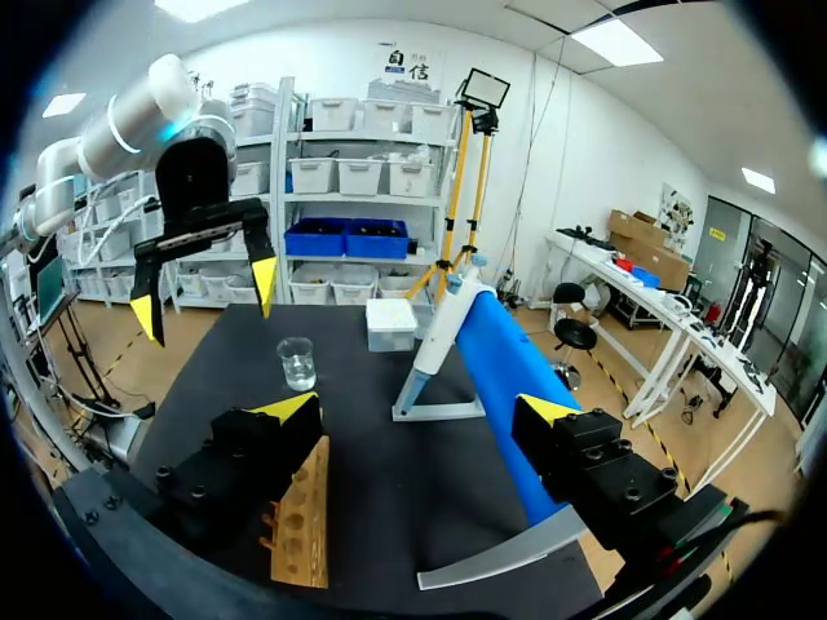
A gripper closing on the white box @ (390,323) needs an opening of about 10.8 centimetres.
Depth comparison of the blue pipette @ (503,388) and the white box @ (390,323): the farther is the white box.
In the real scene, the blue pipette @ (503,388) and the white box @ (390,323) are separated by 40.5 centimetres, point to point.
